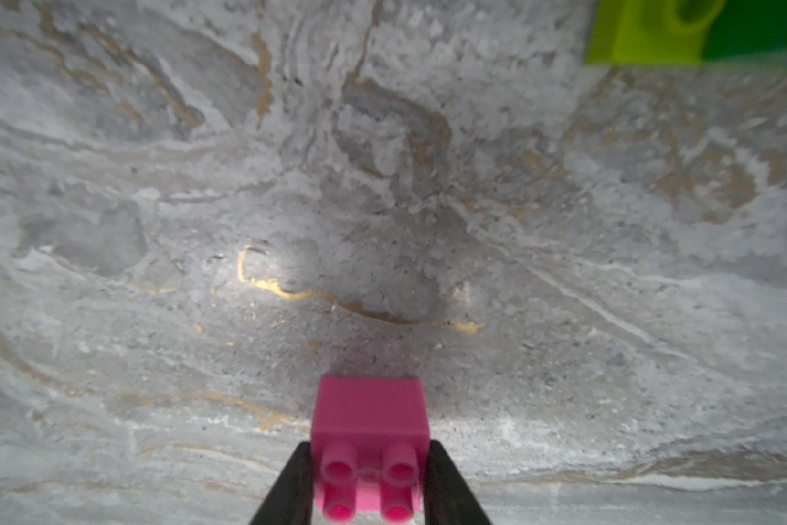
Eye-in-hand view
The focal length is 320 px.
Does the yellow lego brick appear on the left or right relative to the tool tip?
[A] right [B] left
A
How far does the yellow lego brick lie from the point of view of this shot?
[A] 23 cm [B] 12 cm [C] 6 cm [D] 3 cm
C
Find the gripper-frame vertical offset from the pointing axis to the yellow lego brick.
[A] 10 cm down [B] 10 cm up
B
